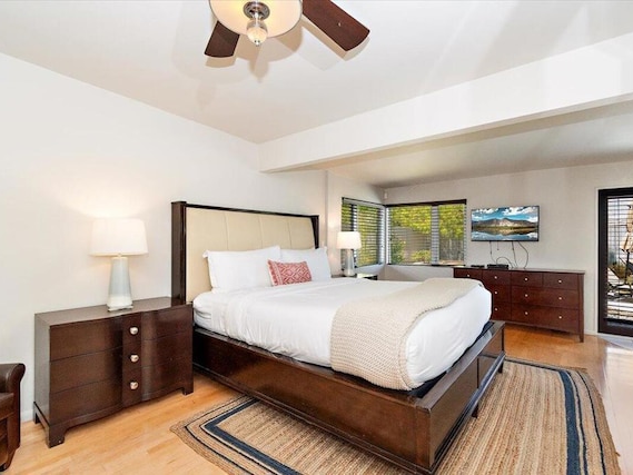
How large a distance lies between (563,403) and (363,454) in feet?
5.57

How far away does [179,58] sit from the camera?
2.20m

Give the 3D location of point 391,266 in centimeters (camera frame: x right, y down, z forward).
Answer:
(145, 56, 643)

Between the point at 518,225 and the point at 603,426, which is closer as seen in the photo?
the point at 603,426

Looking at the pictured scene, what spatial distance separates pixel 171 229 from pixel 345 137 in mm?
1884

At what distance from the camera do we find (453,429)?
186 centimetres

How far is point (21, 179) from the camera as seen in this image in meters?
2.29

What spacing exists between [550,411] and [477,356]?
0.79 metres

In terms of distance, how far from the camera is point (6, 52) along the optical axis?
2198mm

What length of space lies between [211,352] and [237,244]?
47.7 inches

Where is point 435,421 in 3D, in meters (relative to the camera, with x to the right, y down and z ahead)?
(0.58, 0.89, 1.60)

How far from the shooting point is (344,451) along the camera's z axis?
1945 millimetres

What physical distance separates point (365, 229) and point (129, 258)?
13.4 feet

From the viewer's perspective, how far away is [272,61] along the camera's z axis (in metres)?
2.23

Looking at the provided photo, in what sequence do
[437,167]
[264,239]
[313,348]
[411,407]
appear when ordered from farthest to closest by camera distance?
[437,167] → [264,239] → [313,348] → [411,407]

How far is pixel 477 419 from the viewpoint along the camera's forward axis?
225cm

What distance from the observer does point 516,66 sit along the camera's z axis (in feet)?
7.22

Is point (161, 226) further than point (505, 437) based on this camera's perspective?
Yes

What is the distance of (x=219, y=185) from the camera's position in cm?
357

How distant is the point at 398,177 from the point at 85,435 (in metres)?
4.95

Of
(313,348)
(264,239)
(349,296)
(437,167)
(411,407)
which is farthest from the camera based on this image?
(437,167)

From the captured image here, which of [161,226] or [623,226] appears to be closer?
[161,226]

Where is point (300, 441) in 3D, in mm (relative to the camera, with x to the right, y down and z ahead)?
(-97, 1263, 2053)
